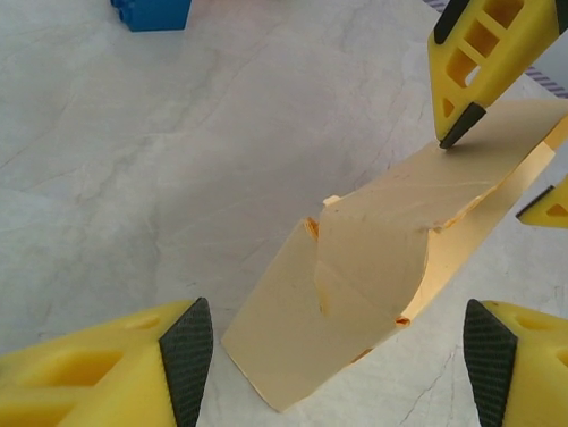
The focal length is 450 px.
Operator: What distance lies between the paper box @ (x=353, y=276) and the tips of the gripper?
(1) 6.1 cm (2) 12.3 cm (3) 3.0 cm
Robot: 3
